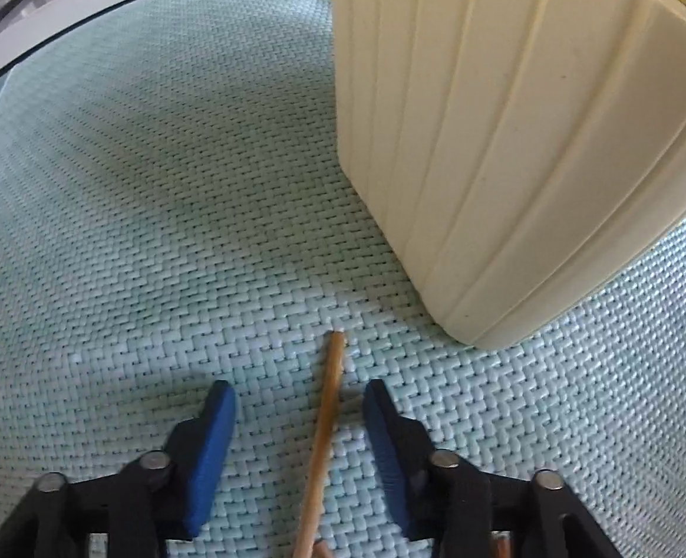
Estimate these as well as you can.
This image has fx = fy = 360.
### In this picture, how far from the camera is the surface at 136,415?
1) 0.027 metres 2) 0.118 metres 3) 0.056 metres
2

### Length of the straight line joining the surface at 231,545 and the surface at 136,415?
1) 0.088 metres 2) 0.062 metres 3) 0.044 metres 4) 0.124 metres
2

### Compute the depth of the surface at 230,0 in camera coordinates.
1) 0.261 metres 2) 0.131 metres
1

### How far does the camera sit from the surface at 179,336?
1) 0.132 metres 2) 0.046 metres 3) 0.078 metres 4) 0.222 metres
1

### Identify the one closer to the camera: the surface at 145,367 or the surface at 193,544.
1) the surface at 145,367 2) the surface at 193,544
2

